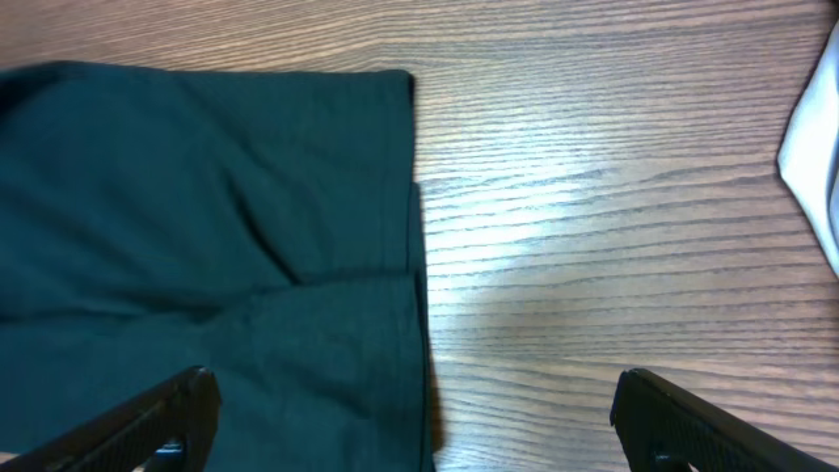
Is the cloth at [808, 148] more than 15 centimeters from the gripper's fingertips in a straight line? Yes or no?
Yes.

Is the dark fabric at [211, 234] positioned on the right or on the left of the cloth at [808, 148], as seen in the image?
Left.

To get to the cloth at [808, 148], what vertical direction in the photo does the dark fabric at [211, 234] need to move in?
Up.

